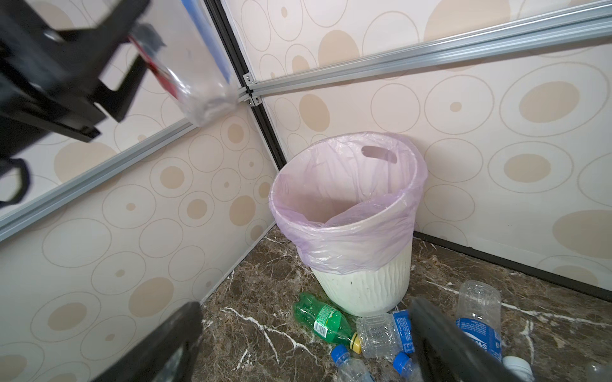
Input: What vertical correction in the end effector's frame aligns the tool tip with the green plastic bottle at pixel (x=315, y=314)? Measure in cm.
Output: 33.8 centimeters down
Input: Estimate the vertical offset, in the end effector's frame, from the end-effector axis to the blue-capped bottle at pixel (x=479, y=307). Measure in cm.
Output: 25.3 centimeters down
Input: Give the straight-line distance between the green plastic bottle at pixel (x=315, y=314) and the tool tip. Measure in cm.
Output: 40.9 centimeters
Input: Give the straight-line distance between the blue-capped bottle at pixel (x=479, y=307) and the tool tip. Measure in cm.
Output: 43.6 centimeters
